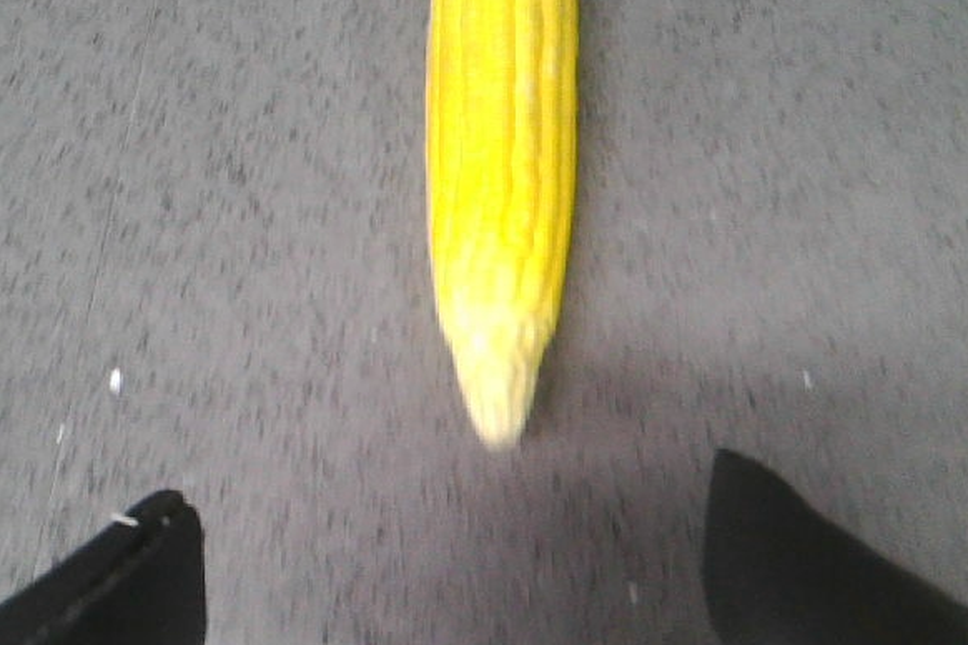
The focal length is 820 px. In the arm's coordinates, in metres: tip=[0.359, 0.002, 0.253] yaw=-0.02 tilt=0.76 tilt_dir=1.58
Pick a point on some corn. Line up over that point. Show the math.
Corn: pixel (503, 44)
Where the gripper would land: (476, 607)
Offset right in the picture ≈ 0.013 m
Offset up in the picture ≈ 0.160 m
Picture right, in the arm's axes = (cos(yaw), sin(yaw)) = (cos(-0.02), sin(-0.02)) = (1.000, -0.020)
Picture up, in the arm's axes = (-sin(yaw), cos(yaw)) = (0.020, 1.000)
Move = offset right × picture right + offset up × picture up = 0.013 × (1.000, -0.020) + 0.160 × (0.020, 1.000) = (0.016, 0.160) m
Target = tip + move = (0.359, 0.002) + (0.016, 0.160) = (0.375, 0.162) m
Length of the move = √(0.016² + 0.160²) = 0.161 m
Lined up before moving (within 0.02 m)? 0.161 ≥ 0.02, so no
